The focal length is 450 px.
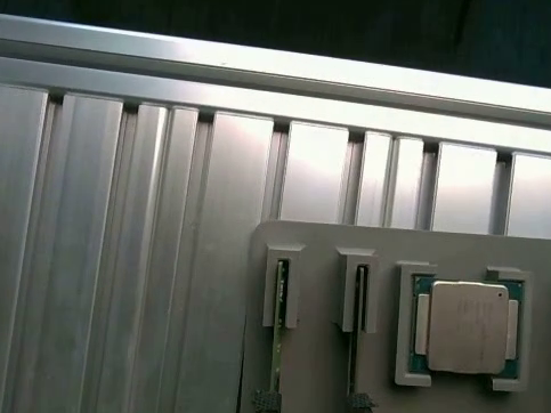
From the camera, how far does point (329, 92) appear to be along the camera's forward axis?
0.246 metres

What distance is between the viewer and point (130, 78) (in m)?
0.242

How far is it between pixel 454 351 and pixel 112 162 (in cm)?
19.5

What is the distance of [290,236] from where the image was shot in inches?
8.96

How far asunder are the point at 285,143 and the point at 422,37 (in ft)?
3.406

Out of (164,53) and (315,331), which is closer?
(315,331)

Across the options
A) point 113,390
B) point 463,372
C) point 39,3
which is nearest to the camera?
point 463,372

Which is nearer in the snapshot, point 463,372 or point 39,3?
point 463,372

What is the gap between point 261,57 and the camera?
243mm

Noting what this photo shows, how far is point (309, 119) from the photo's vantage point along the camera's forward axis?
24.0 cm

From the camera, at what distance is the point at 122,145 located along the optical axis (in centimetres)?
24.1

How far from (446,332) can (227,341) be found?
0.354ft

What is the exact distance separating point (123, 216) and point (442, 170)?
6.63 inches

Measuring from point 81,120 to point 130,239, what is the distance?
67 mm

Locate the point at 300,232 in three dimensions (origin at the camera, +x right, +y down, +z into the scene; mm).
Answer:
(13, 13, 228)

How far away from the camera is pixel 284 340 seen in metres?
0.220

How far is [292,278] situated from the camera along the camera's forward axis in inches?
7.97

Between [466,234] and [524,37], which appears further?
[524,37]

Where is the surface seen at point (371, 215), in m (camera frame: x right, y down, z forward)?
(0.050, 0.005, 0.233)

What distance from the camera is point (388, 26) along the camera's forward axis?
113.5 cm

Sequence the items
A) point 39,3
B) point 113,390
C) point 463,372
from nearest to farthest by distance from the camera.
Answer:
point 463,372, point 113,390, point 39,3

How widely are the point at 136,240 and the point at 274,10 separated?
1.034m

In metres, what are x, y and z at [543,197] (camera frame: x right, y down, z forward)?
(0.143, -0.005, 0.234)
